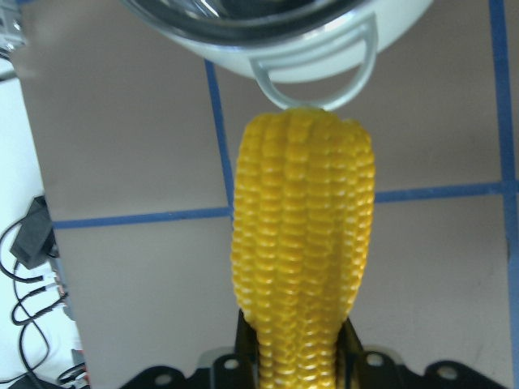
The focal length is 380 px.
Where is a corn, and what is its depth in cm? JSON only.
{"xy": [305, 172], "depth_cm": 12.6}
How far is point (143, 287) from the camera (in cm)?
40.5
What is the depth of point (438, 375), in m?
0.10
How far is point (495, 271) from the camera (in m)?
0.31
